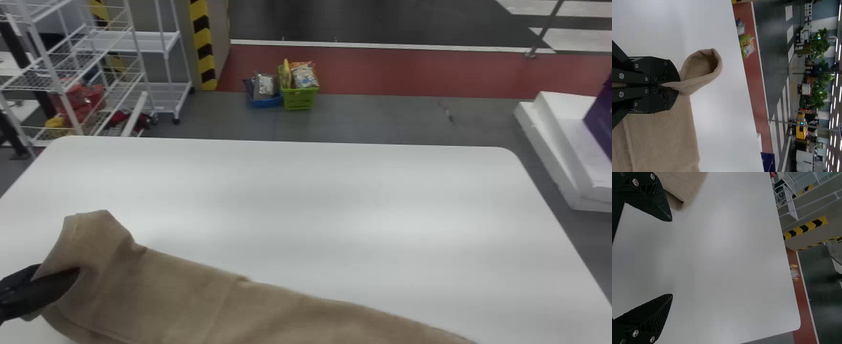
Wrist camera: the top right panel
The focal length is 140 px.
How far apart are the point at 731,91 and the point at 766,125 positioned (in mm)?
3486

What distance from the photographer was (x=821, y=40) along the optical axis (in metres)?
7.357

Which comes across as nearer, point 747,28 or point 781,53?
point 747,28

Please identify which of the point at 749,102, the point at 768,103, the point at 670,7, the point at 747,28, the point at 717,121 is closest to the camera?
the point at 670,7

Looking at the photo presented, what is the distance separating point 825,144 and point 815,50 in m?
5.606

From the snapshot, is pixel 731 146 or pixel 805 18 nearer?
pixel 731 146

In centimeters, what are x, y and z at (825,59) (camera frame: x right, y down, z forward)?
(613.9, -161.3, 873.9)

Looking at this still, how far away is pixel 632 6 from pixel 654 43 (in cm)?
7.0

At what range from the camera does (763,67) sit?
11.071 feet

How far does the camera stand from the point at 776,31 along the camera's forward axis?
14.171 ft

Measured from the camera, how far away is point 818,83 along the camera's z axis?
29.898ft

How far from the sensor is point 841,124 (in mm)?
3064

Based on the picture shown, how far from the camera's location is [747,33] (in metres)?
2.591

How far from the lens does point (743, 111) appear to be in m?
0.638

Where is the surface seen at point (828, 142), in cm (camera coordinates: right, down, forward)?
(600.0, 340.2, 823.5)

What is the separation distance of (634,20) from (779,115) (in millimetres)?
5247

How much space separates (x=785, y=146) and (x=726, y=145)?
21.289ft

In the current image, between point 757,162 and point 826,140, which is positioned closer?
point 757,162

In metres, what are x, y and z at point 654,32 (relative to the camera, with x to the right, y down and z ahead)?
(-0.147, -0.106, 0.282)

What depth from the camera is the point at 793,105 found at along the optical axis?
7150mm

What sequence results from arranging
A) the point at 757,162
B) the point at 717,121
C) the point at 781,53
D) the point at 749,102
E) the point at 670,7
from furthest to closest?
the point at 781,53, the point at 757,162, the point at 749,102, the point at 717,121, the point at 670,7

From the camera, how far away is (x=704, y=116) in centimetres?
42.0

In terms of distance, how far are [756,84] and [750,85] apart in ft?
1.044
